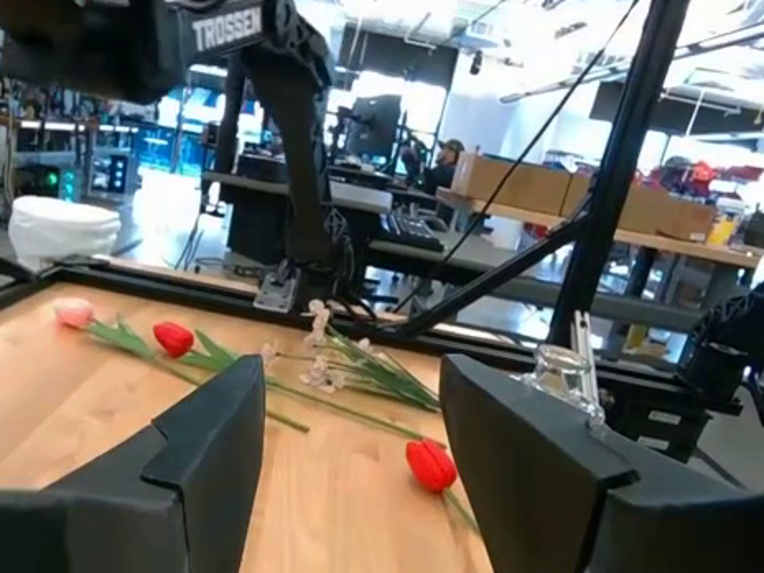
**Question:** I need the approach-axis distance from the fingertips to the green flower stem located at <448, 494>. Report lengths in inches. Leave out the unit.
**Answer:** 10

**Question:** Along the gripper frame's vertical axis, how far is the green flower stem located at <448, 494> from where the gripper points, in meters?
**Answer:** down 0.25

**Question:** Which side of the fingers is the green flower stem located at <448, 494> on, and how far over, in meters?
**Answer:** right 0.11

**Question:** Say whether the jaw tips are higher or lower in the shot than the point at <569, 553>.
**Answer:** higher

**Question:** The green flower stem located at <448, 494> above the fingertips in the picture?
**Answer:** no

